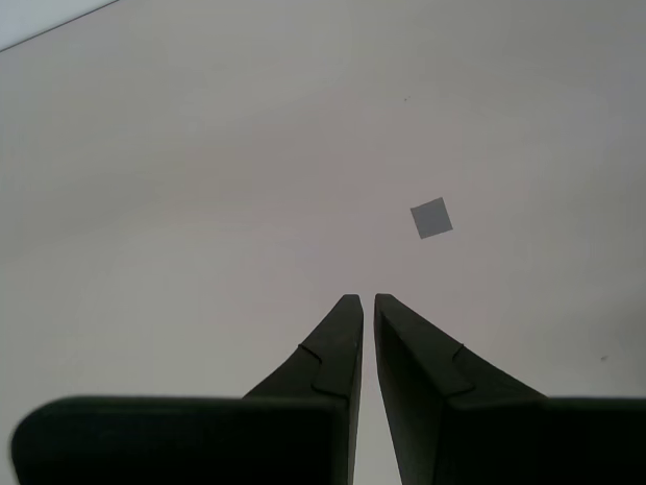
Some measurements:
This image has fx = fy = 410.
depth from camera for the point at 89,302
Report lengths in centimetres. 33.3 centimetres
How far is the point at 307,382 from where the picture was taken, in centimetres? 6.0 centimetres
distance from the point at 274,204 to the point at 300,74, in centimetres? 9.8 centimetres
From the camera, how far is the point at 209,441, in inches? 1.4 inches
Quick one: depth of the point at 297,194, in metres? 0.299 metres
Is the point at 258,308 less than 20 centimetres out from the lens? No
